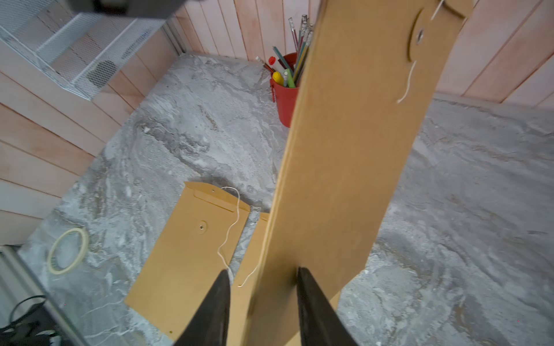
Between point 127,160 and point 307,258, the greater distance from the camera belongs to point 127,160.
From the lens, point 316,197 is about 91 millimetres away.
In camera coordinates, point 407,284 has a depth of 300 millimetres.
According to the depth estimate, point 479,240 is 307 millimetres from the camera.
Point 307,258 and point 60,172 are 717 millimetres apart.
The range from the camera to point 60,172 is 524 millimetres.
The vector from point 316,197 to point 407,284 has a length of 326 millimetres.
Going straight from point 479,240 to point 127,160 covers 764 millimetres.
